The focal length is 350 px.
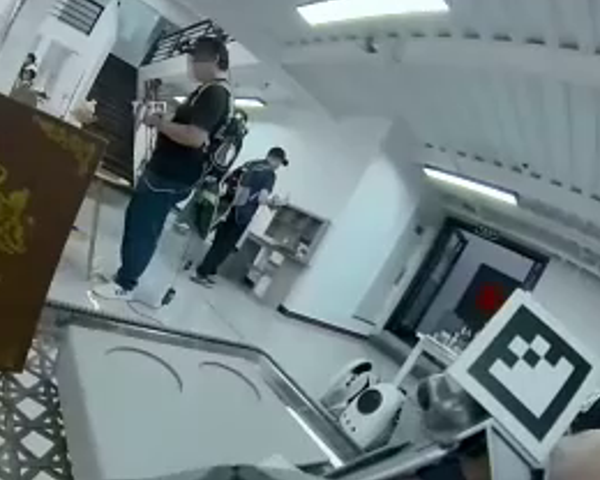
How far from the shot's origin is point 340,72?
389.8 cm

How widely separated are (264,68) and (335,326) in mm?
3684

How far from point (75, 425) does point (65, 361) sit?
7.3 centimetres

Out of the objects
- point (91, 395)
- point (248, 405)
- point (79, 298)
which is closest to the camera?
point (91, 395)

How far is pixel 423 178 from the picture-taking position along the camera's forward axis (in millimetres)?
5030

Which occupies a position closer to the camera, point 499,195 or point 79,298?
point 79,298

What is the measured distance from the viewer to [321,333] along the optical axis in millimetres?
4468

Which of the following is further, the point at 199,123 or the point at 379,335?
the point at 379,335

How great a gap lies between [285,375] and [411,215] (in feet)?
16.096

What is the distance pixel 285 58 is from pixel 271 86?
1.242 m

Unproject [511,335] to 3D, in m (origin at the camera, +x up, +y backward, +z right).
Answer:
(-0.044, -0.163, 0.108)

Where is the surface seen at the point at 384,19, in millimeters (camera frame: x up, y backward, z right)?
(1848, -2783, 744)

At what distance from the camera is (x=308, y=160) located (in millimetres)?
4729

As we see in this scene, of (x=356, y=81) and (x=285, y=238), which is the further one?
(x=285, y=238)

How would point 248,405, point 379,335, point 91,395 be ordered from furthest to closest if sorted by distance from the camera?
point 379,335, point 248,405, point 91,395

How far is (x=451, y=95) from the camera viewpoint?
3.360 metres

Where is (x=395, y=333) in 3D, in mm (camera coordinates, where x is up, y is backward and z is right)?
(-1592, -5952, 1707)

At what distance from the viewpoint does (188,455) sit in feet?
0.710

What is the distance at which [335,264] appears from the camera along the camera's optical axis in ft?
14.874

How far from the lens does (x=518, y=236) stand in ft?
15.879

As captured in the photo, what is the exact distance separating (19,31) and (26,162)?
3412mm

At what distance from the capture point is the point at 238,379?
1.254 feet

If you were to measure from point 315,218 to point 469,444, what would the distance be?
4262 millimetres
